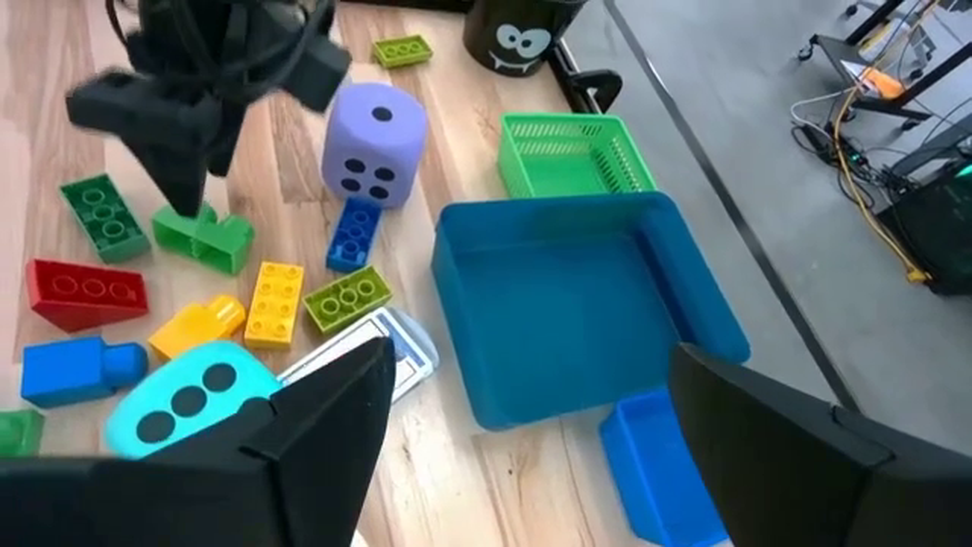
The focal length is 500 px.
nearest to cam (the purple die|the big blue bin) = purple die
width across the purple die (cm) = 8
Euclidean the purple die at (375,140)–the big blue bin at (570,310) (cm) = 24
